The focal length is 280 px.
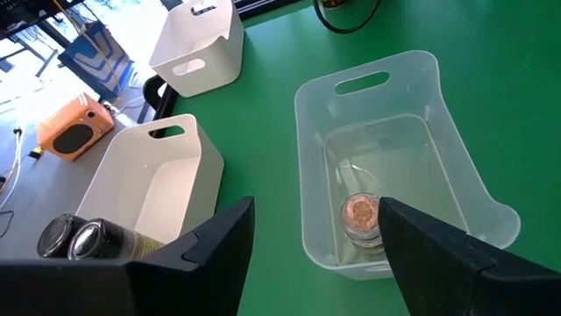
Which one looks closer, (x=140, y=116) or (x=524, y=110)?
(x=524, y=110)

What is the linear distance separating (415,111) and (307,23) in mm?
291

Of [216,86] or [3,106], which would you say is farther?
[3,106]

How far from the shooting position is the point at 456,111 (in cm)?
31.6

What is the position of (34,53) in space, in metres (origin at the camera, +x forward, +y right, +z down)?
(3.235, -2.863, -1.241)

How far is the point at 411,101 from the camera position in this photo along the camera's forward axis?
0.317 meters

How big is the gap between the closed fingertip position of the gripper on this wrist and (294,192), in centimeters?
22.7

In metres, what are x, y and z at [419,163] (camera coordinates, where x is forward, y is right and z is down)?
(0.297, 0.143, 0.003)

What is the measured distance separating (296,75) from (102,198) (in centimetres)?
32.1

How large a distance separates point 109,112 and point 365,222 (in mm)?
2638

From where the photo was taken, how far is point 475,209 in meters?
0.238

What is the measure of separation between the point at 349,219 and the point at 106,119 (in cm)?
241.8

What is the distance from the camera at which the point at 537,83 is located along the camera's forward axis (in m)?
0.299

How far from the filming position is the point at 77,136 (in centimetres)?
210.9

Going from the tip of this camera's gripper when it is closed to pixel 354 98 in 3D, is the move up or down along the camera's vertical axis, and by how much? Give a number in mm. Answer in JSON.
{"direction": "up", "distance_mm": 90}

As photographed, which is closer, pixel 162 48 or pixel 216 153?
pixel 216 153

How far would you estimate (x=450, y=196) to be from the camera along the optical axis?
26.9 centimetres

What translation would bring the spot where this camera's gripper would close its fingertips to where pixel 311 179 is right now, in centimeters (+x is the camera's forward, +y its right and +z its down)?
(15.9, 1.7, -0.2)

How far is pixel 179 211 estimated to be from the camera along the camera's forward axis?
379mm

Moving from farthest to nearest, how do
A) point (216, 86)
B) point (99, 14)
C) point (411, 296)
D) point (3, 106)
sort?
1. point (3, 106)
2. point (99, 14)
3. point (216, 86)
4. point (411, 296)

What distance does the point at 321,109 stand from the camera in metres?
0.323

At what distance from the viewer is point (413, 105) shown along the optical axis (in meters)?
0.320

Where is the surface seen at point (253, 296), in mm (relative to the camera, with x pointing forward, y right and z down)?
(288, -30, 138)

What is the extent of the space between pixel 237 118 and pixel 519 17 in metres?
0.395

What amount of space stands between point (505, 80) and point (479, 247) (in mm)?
339

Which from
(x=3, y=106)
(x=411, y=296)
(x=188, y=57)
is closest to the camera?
(x=411, y=296)

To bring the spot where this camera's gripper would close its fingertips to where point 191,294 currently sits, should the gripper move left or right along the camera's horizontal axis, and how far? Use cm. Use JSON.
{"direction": "left", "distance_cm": 2.8}
